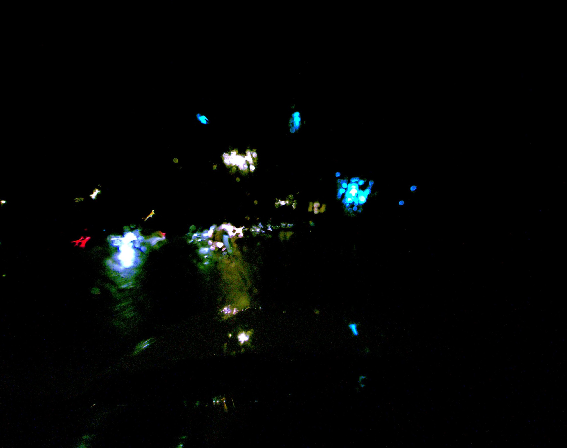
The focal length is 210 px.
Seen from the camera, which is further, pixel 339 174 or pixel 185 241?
pixel 185 241

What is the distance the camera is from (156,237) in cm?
2095

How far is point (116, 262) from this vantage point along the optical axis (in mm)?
9912

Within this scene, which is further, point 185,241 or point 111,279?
point 185,241

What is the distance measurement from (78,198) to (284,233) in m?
50.6

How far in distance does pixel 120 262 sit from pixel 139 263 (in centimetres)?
146

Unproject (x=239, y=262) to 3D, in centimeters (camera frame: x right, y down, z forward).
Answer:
(-211, 169, 925)

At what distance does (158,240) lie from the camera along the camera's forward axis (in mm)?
21202

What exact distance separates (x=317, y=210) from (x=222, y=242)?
1036cm

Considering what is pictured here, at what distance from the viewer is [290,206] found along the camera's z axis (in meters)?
68.9

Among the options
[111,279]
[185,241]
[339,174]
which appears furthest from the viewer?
[185,241]

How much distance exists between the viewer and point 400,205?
585cm

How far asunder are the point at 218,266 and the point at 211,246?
32.1ft

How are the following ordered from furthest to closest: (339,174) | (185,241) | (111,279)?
(185,241)
(339,174)
(111,279)

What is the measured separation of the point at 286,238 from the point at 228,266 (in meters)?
60.9

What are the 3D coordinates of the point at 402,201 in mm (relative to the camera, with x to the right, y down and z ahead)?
(3075, -549, 5658)

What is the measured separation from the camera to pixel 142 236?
750 inches

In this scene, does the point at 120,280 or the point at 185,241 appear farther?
the point at 185,241

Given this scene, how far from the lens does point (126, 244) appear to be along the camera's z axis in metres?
18.0

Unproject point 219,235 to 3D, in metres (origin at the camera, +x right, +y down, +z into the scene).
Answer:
(-9.10, 1.60, 28.26)

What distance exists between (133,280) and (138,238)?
14700 mm

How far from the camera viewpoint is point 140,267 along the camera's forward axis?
8.12m

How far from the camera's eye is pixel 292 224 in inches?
2722
